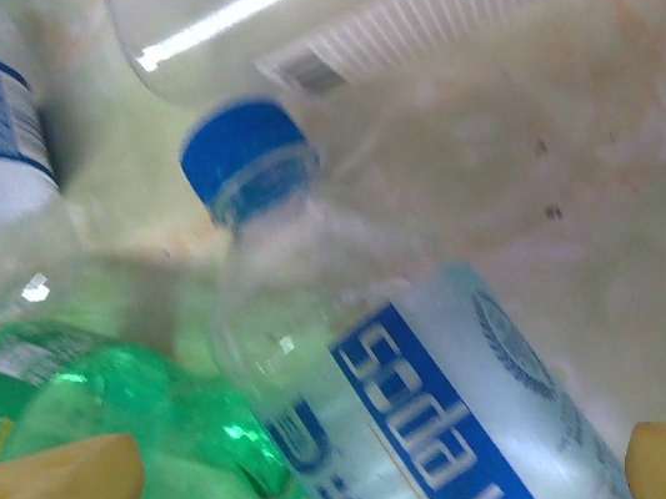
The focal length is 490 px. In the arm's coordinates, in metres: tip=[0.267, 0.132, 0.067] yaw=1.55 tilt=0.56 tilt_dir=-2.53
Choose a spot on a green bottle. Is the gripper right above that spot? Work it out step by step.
Green bottle: at (51, 383)
Where the gripper would land: (446, 385)
Error right in the image ~ -0.097 m
Error up in the image ~ 0.006 m
Image right, in the arm's axes = (cos(yaw), sin(yaw)) = (cos(1.55), sin(1.55)) = (0.021, 1.000)
Image up, in the arm's axes = (-sin(yaw), cos(yaw)) = (-1.000, 0.021)
Move = error right * image right + error up * image up = -0.097 * (0.021, 1.000) + 0.006 * (-1.000, 0.021) = (-0.008, -0.097) m
Target = tip + move = (0.267, 0.132) + (-0.008, -0.097) = (0.259, 0.035) m
Length of the move = sqrt((-0.008)**2 + (-0.097)**2) = 0.097 m
Lined up (within 0.02 m)? 0.097 >= 0.02, so no
